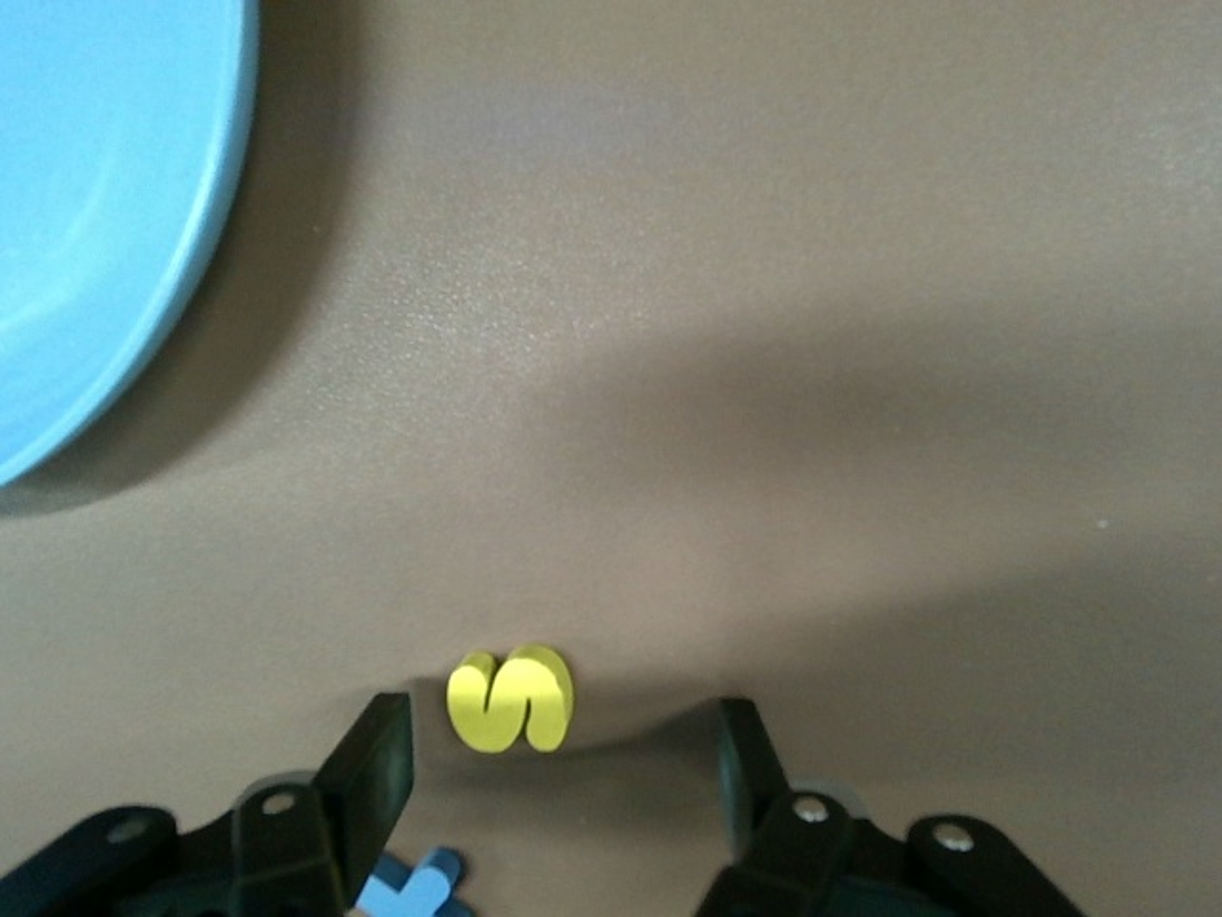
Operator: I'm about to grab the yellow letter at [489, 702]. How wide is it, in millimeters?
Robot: 18 millimeters
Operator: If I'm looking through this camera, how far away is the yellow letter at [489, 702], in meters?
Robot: 0.147 meters
